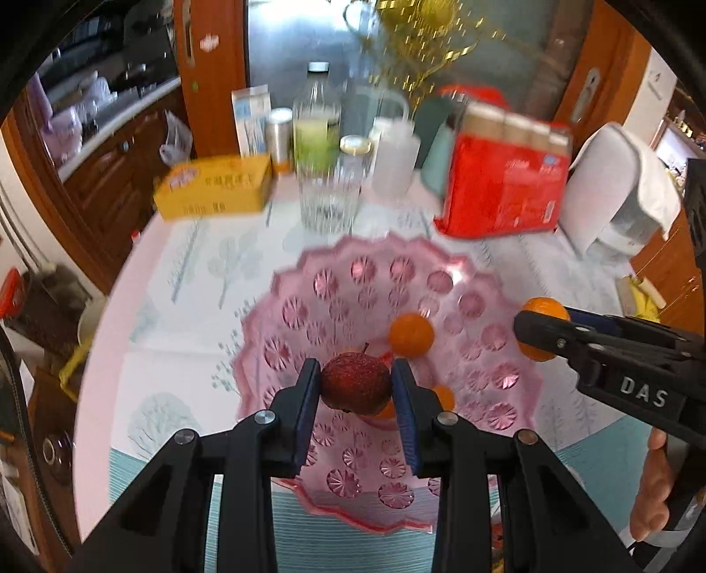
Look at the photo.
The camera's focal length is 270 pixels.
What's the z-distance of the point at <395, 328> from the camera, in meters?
Approx. 0.26m
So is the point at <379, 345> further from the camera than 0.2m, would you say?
Yep
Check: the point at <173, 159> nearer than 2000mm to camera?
Yep
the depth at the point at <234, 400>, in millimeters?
Approx. 239mm
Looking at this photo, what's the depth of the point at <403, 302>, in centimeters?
Approx. 29cm
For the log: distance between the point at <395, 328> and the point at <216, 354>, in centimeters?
Approx. 19cm
